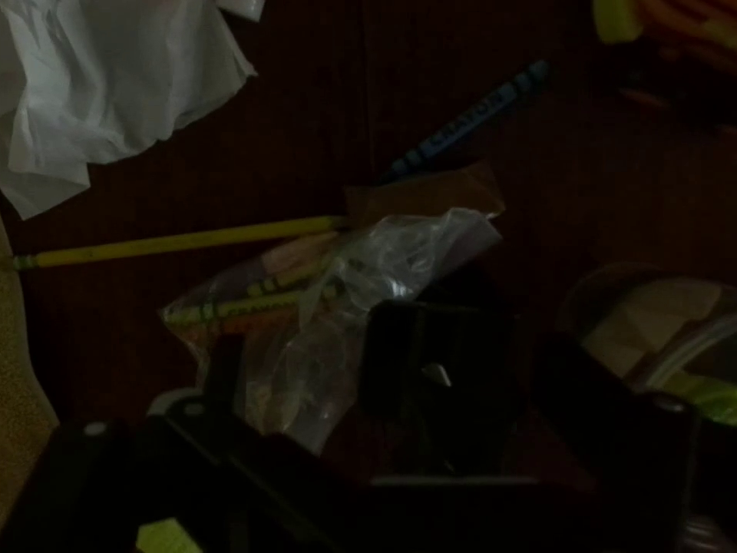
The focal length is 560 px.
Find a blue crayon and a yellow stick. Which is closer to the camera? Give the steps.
Blue crayon: at (530, 77), depth ≈ 23.2 cm
Yellow stick: at (268, 231), depth ≈ 26.3 cm
Comparison: 23.2 < 26.3
Closer: blue crayon
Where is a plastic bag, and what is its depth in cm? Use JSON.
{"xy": [363, 271], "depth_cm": 21.3}
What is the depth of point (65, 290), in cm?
28.5
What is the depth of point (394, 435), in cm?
29.5
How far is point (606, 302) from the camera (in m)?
0.236
